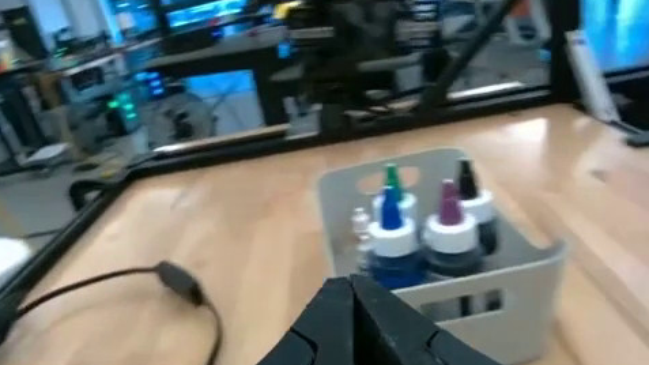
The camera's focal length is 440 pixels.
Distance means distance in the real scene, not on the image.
The straight-line distance between pixel (97, 85) and pixel (542, 323) is four hundred seventy-three centimetres.
Going straight from pixel (400, 305) to pixel (319, 255) covers thirty-six centimetres.
In camera coordinates, pixel (542, 323) has a depth of twenty-seven centimetres.
The estimated depth of pixel (138, 222) from the camera is fifty-nine centimetres.
Of pixel (31, 230) and pixel (565, 209), the lower depth value goes to pixel (565, 209).
The actual distance between pixel (31, 230) and pixel (565, 209) is close to three hundred six centimetres.
